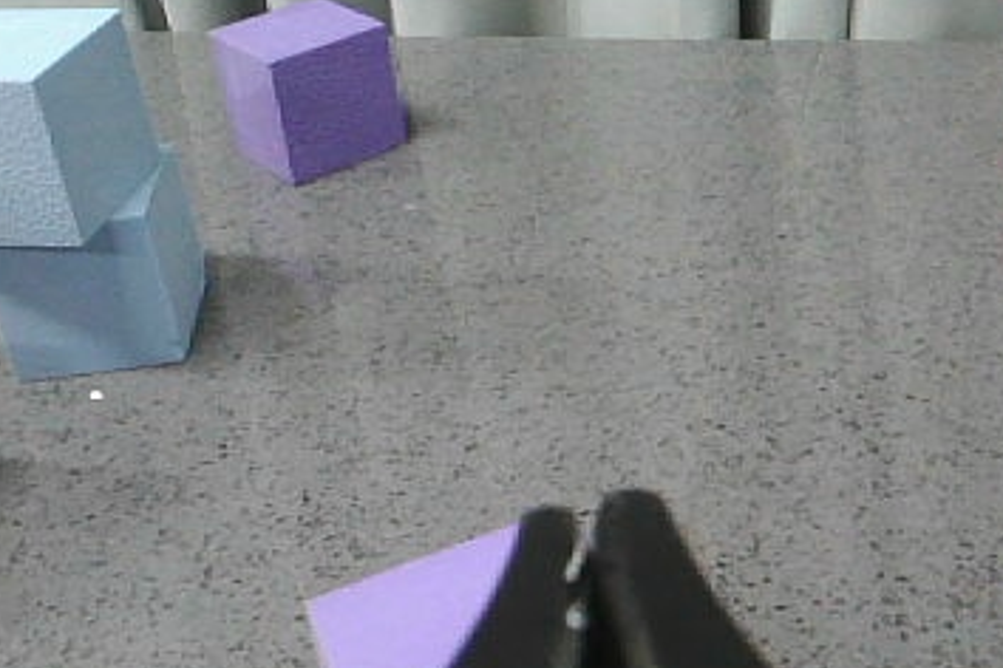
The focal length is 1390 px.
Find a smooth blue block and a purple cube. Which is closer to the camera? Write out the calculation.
Smooth blue block: pixel (12, 114), depth: about 43.3 cm
Purple cube: pixel (315, 103), depth: about 61.4 cm
Compare the depths: 43.3 < 61.4
Closer to the camera: smooth blue block
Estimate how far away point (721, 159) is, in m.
0.610
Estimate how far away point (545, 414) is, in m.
0.456
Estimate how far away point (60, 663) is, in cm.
37.6
